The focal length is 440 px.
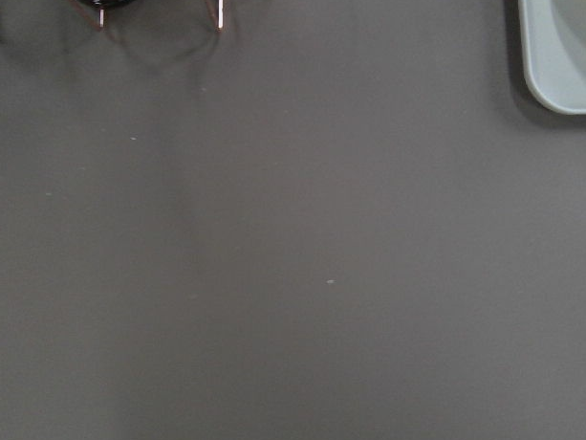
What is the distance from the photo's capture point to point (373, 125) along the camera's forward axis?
1.077ft

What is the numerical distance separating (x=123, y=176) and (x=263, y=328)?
0.148m

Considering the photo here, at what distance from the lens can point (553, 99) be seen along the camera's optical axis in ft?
1.083

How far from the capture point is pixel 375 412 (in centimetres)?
31.9

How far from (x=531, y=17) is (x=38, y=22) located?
366mm

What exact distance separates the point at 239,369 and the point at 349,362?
0.259ft

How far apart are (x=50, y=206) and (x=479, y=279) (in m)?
0.315

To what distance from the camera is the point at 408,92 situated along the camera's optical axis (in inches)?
12.99

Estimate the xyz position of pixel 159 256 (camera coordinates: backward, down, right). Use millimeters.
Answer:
(-320, 26, -96)

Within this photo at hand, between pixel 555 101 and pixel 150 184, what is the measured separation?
0.306m

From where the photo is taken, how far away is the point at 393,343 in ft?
1.054

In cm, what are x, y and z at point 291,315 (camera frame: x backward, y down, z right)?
(-32.1, 6.9, -0.1)

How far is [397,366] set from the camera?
321 mm

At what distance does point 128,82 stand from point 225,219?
122 millimetres

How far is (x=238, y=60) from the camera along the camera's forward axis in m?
0.328

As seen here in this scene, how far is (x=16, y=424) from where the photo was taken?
0.312 metres

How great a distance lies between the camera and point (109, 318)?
317mm

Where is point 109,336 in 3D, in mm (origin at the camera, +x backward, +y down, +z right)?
(-316, 82, -130)
